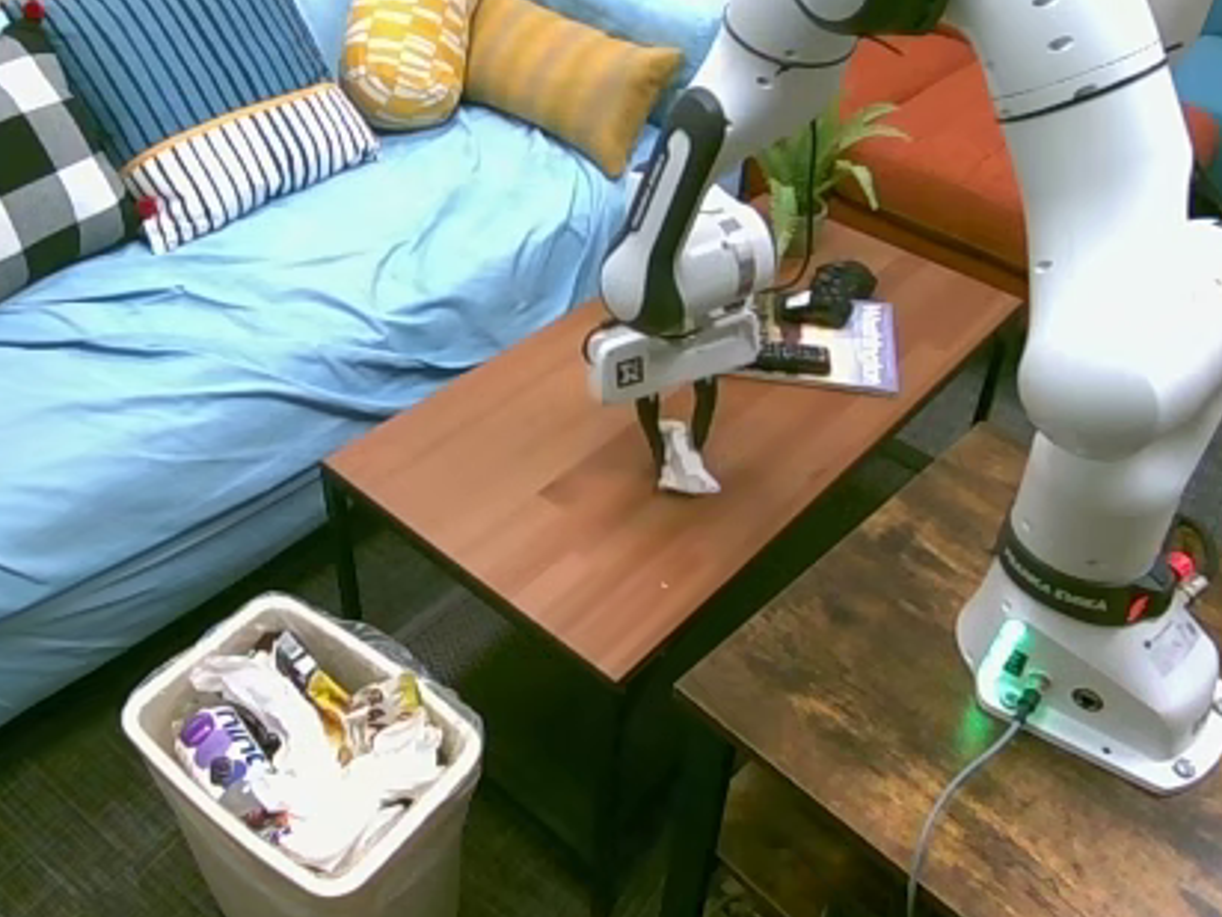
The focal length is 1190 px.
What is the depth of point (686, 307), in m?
1.08
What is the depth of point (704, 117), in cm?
97.6
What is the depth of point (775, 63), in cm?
94.3
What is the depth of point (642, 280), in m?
1.07
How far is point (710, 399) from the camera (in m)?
1.32
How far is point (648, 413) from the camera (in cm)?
129.2
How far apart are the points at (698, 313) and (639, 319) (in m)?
0.06
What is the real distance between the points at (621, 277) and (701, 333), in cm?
21.2
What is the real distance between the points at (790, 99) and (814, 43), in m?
0.05
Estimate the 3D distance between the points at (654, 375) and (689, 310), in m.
0.19
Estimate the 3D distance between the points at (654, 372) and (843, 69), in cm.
41.9
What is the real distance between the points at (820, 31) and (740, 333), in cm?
44.2
